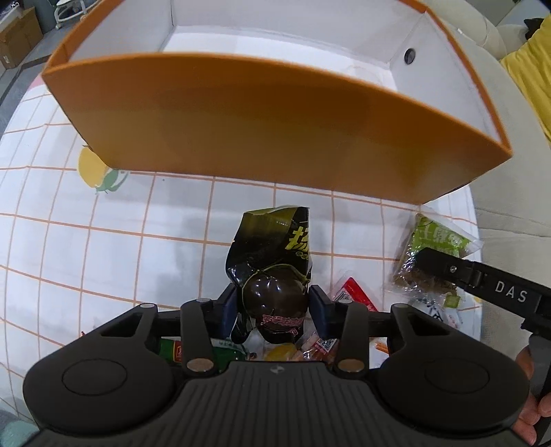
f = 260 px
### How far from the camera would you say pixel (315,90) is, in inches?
3.9 in

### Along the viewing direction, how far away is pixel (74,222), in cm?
15.9 cm

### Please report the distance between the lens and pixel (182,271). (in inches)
6.7 in

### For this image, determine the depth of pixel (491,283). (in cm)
9.8 cm

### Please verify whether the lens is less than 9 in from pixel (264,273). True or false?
true

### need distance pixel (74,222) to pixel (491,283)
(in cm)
28.4 cm

